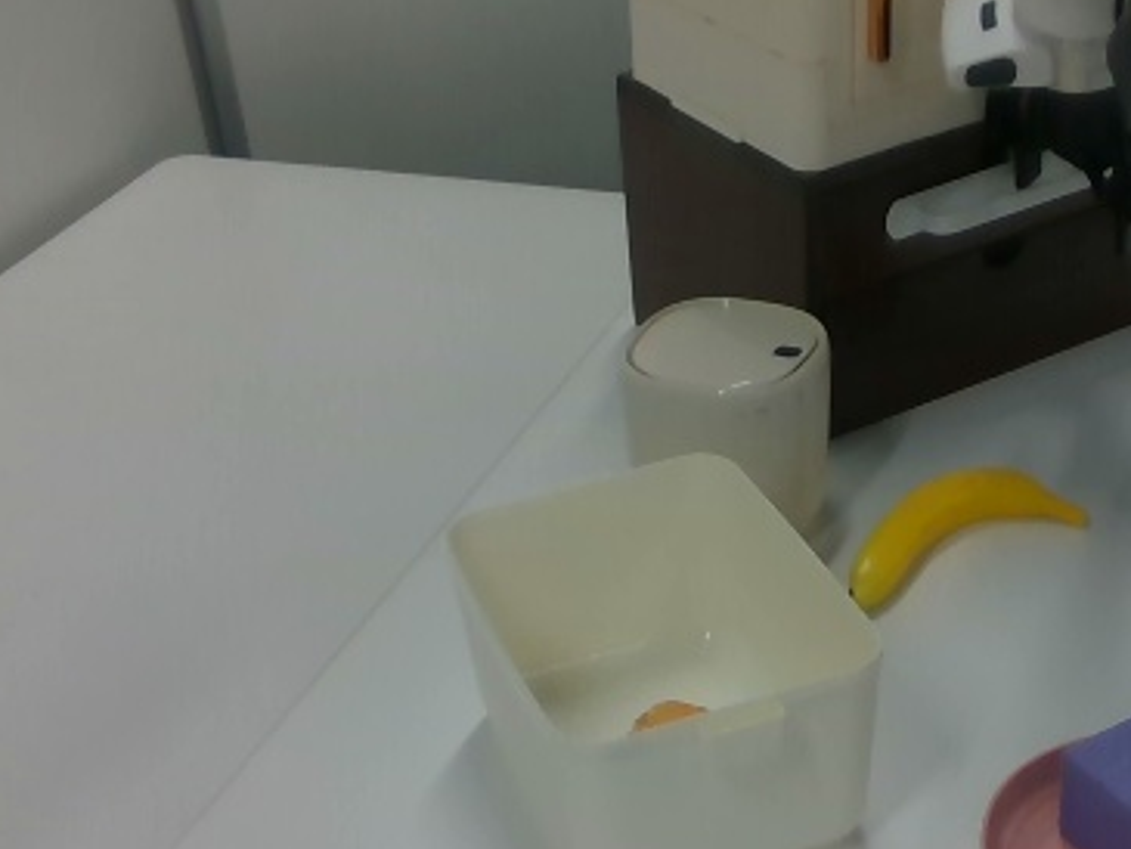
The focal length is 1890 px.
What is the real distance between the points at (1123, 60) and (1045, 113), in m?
0.173
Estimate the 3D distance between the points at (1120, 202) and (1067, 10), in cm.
18.6
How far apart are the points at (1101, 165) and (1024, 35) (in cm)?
13.8
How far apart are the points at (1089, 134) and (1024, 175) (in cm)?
13.2
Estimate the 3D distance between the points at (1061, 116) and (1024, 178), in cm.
14.4
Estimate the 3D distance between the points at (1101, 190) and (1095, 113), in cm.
8.0
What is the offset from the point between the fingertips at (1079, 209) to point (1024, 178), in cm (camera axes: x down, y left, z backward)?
-2.4, 3.8, -0.8
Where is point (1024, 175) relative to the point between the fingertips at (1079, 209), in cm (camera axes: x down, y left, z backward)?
-2.5, 3.9, -0.5
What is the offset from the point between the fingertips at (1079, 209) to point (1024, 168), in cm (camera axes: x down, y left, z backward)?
-2.8, 4.0, 0.1
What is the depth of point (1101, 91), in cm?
118.8
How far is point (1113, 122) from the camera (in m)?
1.213
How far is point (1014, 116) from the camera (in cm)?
132.4
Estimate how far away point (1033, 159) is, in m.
1.344
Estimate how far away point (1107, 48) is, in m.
1.141
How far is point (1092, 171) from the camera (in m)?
1.262
